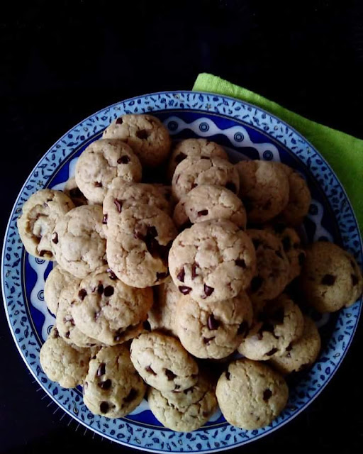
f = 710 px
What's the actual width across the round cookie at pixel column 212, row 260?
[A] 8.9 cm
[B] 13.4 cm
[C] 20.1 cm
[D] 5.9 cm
[D] 5.9 cm
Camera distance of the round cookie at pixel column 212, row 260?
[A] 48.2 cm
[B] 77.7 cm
[A] 48.2 cm
